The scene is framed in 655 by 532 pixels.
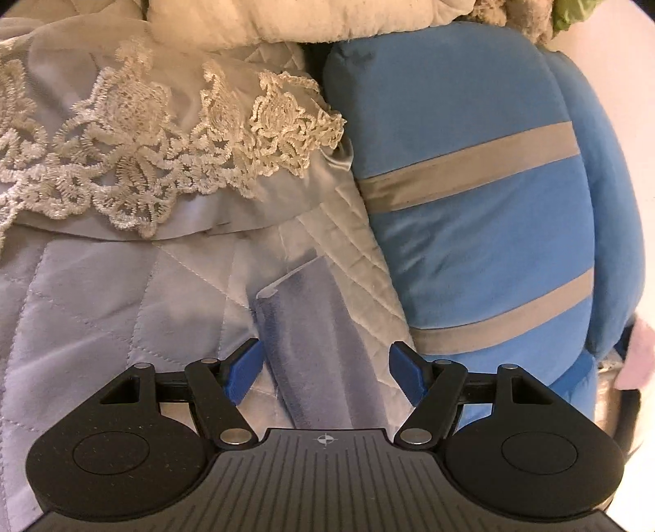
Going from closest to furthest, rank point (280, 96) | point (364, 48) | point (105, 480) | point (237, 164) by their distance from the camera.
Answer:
1. point (105, 480)
2. point (237, 164)
3. point (280, 96)
4. point (364, 48)

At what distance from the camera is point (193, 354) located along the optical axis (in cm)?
11.8

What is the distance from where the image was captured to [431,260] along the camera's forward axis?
1.105 feet

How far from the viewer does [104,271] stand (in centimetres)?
8.9

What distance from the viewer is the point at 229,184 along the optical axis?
0.15 meters

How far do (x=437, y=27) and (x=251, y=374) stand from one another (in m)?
0.37

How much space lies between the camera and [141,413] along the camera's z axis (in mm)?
62

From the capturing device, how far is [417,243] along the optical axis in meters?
0.34

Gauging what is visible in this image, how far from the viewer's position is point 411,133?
284 mm

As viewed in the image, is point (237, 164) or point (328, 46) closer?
point (237, 164)

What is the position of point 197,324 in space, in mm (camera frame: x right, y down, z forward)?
(-56, 21, 124)

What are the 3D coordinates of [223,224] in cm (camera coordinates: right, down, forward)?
(-5.2, -2.6, 14.7)

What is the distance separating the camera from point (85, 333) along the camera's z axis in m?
0.08

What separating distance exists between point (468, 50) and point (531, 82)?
0.10m

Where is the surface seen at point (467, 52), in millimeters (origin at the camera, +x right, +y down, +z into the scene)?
(158, -250, 245)

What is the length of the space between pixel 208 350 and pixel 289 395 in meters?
0.06

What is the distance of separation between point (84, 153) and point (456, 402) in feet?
0.48

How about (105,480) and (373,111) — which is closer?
(105,480)

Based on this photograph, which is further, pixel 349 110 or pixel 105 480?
pixel 349 110

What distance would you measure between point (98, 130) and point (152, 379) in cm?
9.0

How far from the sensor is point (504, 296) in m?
0.33

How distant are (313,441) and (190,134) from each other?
5.42 inches

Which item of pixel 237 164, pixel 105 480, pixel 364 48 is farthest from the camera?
pixel 364 48
